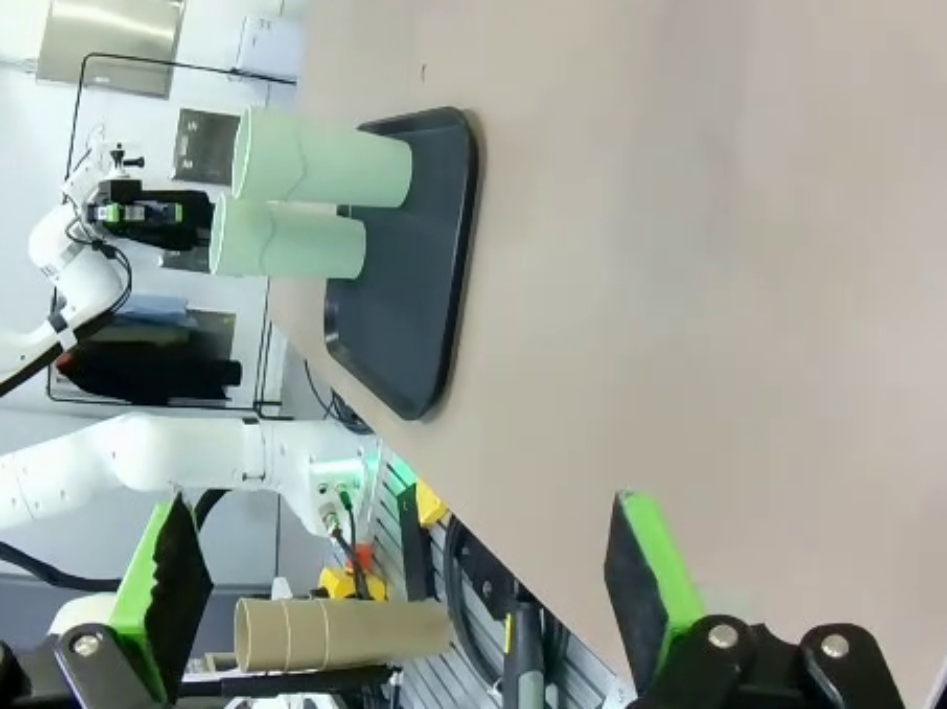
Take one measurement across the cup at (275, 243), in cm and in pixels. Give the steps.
Actual span ≈ 16.2 cm
Edges: (211, 233), (362, 257)
Apparent span = √((362 − 211)² + (257 − 233)²) = 153 px
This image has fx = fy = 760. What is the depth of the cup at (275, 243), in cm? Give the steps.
Depth = focal length × actual span / apparent span = 760 × 16.2 / 153 = 80.5 cm
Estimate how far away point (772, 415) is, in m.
0.294
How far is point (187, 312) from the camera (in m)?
4.265
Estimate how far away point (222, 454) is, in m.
1.068
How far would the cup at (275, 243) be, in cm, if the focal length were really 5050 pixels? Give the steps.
Depth = focal length × actual span / apparent span = 5050 × 16.2 / 153 = 534.7 cm
